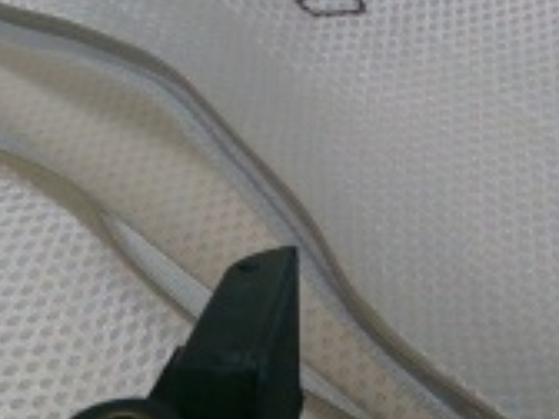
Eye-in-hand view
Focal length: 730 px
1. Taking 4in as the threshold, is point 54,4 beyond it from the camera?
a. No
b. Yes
b
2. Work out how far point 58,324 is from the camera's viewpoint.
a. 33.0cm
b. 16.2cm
b
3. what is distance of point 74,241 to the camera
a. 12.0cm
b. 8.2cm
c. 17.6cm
c
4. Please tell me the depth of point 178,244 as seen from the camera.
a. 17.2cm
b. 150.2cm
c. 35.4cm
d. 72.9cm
a
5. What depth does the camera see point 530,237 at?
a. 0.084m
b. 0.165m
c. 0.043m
b
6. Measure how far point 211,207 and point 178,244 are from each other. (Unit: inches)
0.5in
